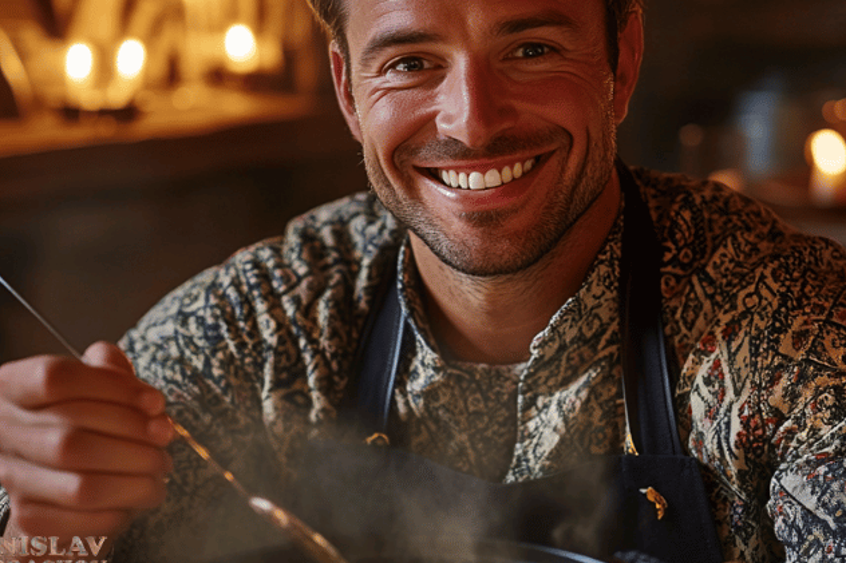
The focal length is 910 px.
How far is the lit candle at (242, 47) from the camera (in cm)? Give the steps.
Edge pixels: (240, 23), (240, 72)
True size ≈ 21.1 cm
Size in pixels = 72 − 23 = 49 px
Distance from the camera = focal length × true size ÷ size in pixels = 910 × 21.1 ÷ 49 = 391.9 cm
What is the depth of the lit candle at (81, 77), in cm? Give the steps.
Edge pixels: (79, 41), (79, 107)
True size ≈ 22.6 cm
Size in pixels = 107 − 41 = 66 px
Distance from the camera = focal length × true size ÷ size in pixels = 910 × 22.6 ÷ 66 = 311.6 cm
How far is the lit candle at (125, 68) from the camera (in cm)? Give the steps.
Edge pixels: (134, 37), (120, 107)
True size ≈ 25.8 cm
Size in pixels = √((134 − 120)² + (107 − 37)²) = 71 px
Distance from the camera = focal length × true size ÷ size in pixels = 910 × 25.8 ÷ 71 = 330.7 cm
